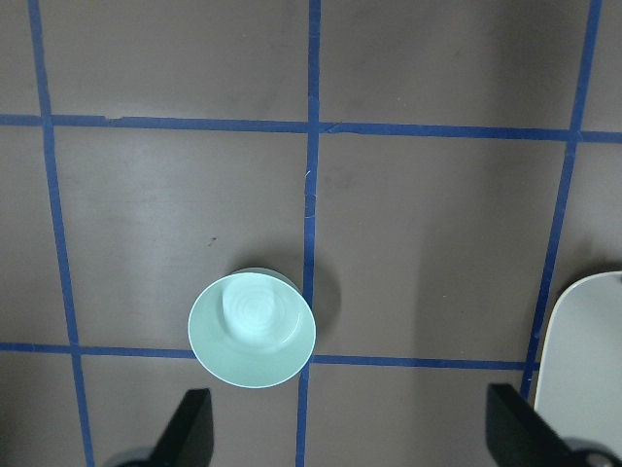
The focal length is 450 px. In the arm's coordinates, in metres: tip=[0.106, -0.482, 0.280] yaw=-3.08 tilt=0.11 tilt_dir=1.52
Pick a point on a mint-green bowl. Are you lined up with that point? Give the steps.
Mint-green bowl: pixel (251, 323)
Where the gripper would land: (330, 229)
Offset right in the picture ~ -0.086 m
Offset up in the picture ~ -0.100 m
Picture right, in the arm's axes = (cos(yaw), sin(yaw)) = (cos(-3.08), sin(-3.08)) = (-0.998, -0.062)
Picture up, in the arm's axes = (-sin(yaw), cos(yaw)) = (0.062, -0.998)
Move = offset right * picture right + offset up * picture up = -0.086 * (-0.998, -0.062) + (-0.100) * (0.062, -0.998) = (0.080, 0.105) m
New position = tip + move = (0.106, -0.482) + (0.080, 0.105) = (0.186, -0.377) m
Length of the move = sqrt(0.080**2 + 0.105**2) = 0.132 m
Lined up (within 0.02 m)? 0.132 >= 0.02, so no
